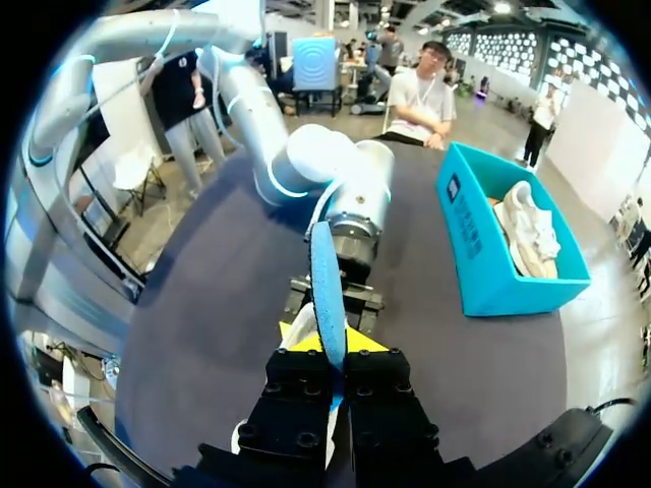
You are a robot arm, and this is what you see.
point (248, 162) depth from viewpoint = 0.575 metres
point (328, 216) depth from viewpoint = 0.326 metres
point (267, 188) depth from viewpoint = 0.365 metres
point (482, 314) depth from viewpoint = 0.304 metres
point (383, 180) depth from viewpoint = 0.340 metres
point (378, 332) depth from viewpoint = 0.304 metres
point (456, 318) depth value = 0.314 metres
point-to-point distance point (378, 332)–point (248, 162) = 0.587 metres
